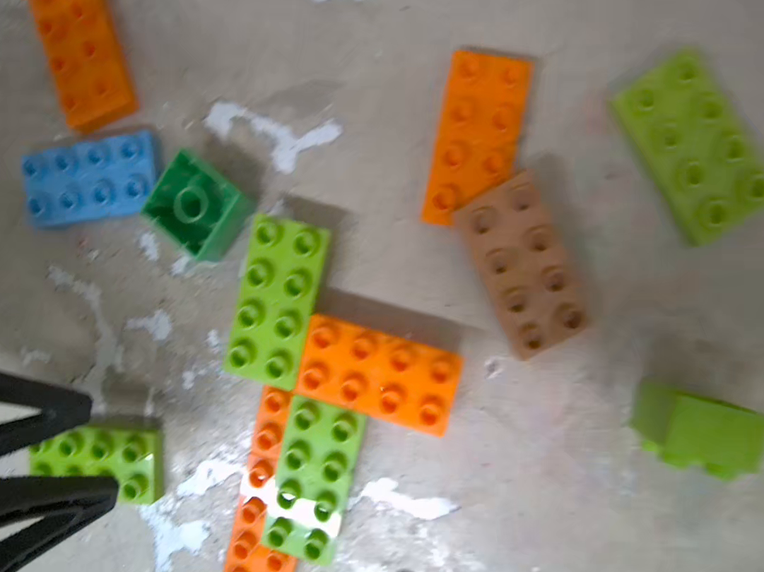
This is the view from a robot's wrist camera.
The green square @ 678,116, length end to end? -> Maybe 6.2 centimeters.
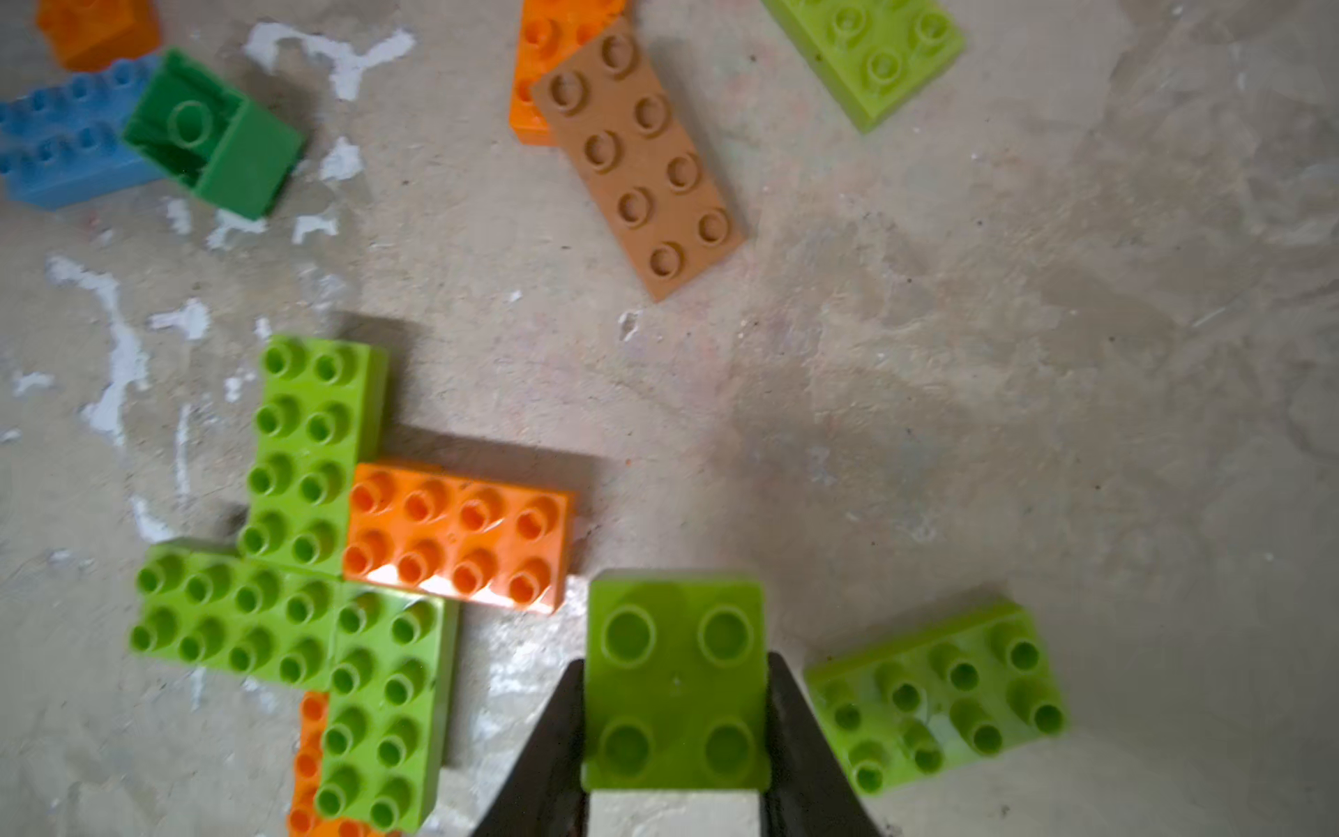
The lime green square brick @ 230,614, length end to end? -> Maybe 5.8 centimeters.
